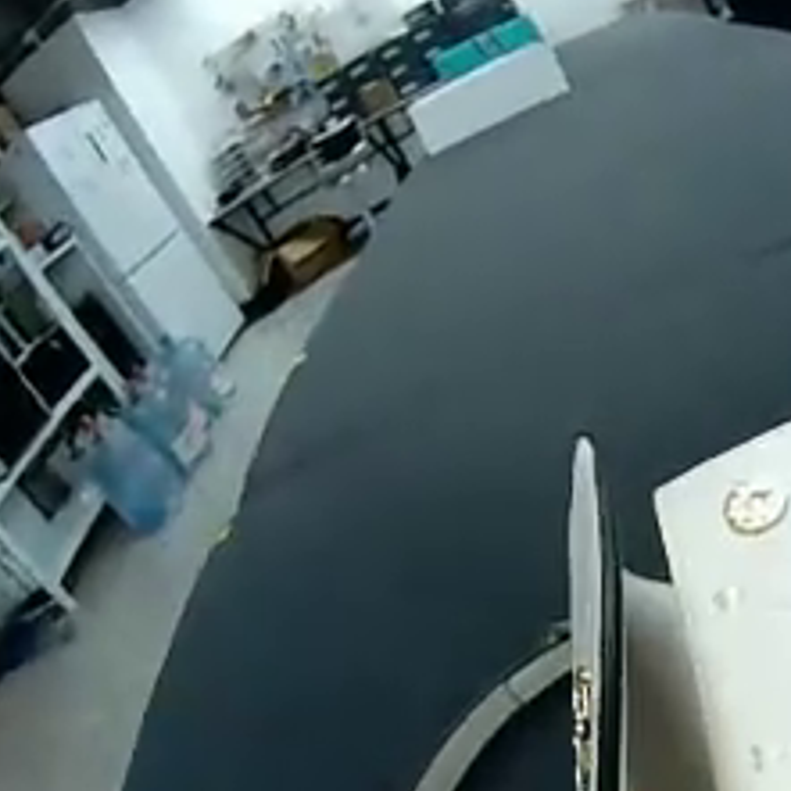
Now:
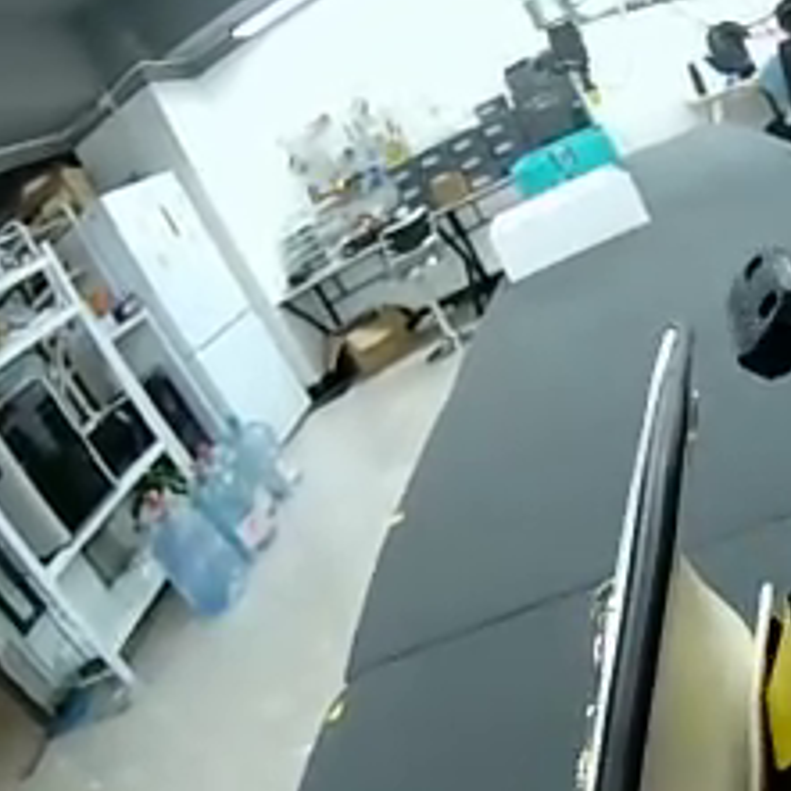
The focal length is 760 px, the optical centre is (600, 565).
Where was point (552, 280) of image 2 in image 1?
[473, 145]
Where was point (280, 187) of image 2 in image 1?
[209, 108]
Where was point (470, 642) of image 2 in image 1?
[361, 443]
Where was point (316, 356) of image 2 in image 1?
[249, 272]
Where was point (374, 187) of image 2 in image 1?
[302, 101]
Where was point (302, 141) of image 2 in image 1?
[229, 59]
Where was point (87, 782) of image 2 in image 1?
[36, 717]
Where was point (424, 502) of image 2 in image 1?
[329, 341]
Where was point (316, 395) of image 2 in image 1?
[250, 311]
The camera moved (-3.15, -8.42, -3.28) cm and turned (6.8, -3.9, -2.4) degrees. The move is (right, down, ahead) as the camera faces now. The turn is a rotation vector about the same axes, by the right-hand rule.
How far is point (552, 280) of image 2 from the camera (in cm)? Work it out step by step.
Same point in image 1: (473, 145)
Lens distortion: too large to triangulate
Depth by eye ≈ 129.9 cm
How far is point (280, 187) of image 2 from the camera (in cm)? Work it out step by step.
Same point in image 1: (209, 108)
Lens distortion: too large to triangulate
Depth by eye ≈ 499.5 cm
